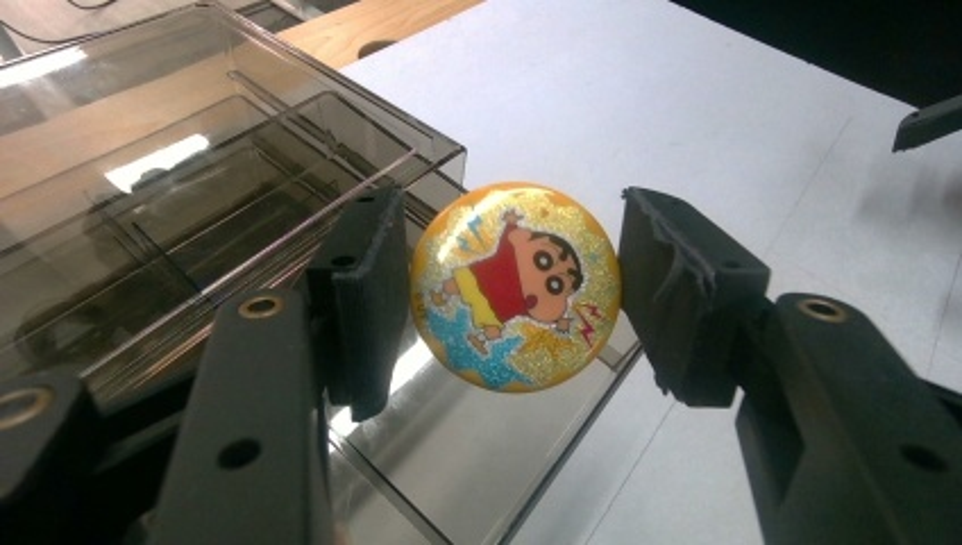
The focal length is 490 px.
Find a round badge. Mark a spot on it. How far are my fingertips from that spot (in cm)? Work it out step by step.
Where the fingertips would meet: at (502, 251), depth ≈ 10.8 cm
Round badge: at (516, 278), depth ≈ 9.2 cm
Forward = object depth − fingertip depth = 9.2 − 10.8 = -1.6 cm
Right of the fingertips ≈ 0.2 cm
Down from the fingertips ≈ 0.6 cm
Total distance = √(forward² + right² + down²) = √((-1.6)² + 0.2² + 0.6²) = 1.7 cm
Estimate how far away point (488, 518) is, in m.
0.187
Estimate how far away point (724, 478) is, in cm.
20.5
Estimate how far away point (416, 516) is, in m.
0.184
